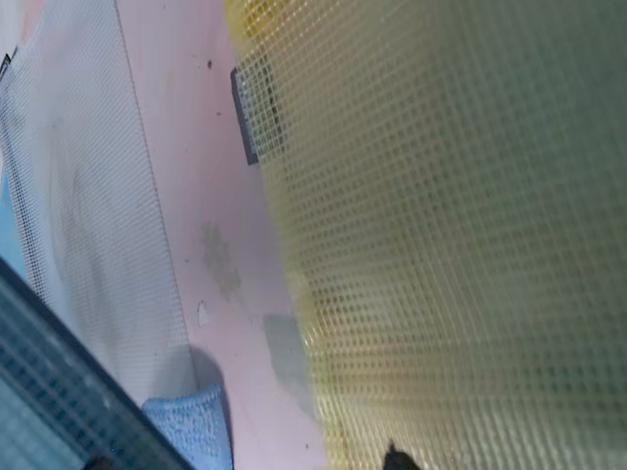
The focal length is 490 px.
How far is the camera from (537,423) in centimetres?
12.7

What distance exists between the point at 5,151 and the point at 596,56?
1.597ft

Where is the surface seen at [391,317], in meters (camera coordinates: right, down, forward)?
(0.021, 0.022, 0.152)

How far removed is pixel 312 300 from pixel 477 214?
0.217ft

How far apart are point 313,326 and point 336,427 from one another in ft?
0.104

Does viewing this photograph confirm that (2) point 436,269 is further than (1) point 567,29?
Yes

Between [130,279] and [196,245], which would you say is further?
[130,279]

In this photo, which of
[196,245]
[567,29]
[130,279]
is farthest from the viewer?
[130,279]

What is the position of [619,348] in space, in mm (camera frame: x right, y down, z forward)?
(60, 21, 113)

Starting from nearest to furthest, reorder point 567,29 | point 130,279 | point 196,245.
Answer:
point 567,29 → point 196,245 → point 130,279

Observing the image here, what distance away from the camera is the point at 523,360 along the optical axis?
12.6cm

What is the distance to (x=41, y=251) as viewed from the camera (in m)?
0.395

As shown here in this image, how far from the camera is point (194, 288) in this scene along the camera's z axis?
0.229 m

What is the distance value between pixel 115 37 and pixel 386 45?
182 millimetres

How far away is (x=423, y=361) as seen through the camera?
0.146 m

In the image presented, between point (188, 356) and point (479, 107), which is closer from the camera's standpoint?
point (479, 107)

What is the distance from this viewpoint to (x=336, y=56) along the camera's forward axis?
0.147 metres

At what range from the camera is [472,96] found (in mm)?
122

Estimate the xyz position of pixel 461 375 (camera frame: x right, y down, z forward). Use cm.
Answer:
(3.7, 3.3, 13.8)

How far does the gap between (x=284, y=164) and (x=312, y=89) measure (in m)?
0.027

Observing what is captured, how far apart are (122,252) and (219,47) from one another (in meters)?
0.142

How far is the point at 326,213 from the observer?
159mm

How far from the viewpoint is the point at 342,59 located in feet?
0.477
